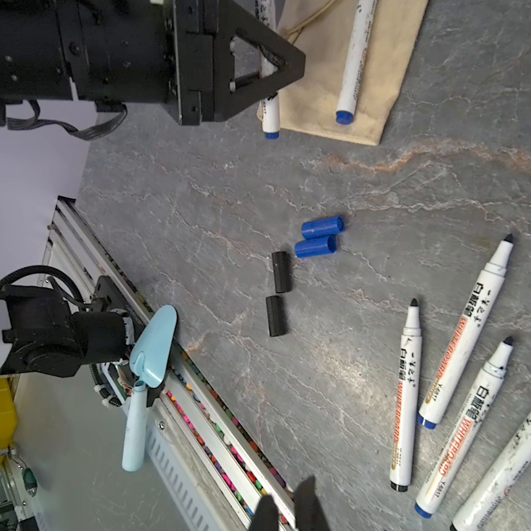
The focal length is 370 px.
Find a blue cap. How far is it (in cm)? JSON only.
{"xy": [315, 246], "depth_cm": 30.0}
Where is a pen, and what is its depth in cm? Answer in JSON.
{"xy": [493, 276], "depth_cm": 22.1}
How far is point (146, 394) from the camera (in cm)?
44.0
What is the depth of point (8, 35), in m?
0.188
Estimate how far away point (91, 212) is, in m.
0.575
